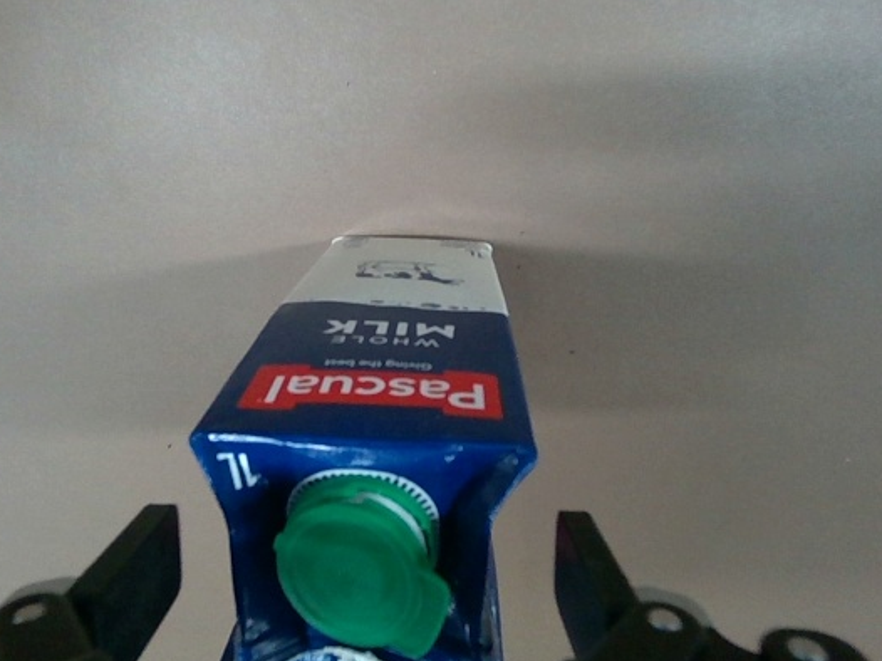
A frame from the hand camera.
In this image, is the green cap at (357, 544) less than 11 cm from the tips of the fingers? Yes
